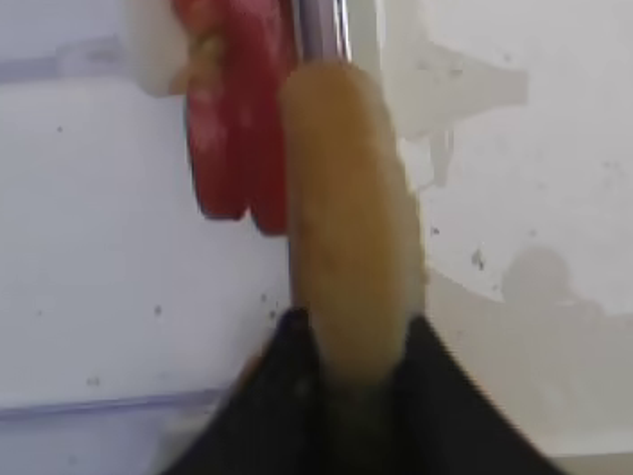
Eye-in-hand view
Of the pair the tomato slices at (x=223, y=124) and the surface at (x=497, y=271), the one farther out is the surface at (x=497, y=271).
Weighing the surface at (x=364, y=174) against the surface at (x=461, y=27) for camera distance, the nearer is the surface at (x=364, y=174).
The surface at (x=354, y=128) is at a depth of 11.3 centimetres.
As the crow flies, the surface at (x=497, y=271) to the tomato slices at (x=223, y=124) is 10.9 centimetres.
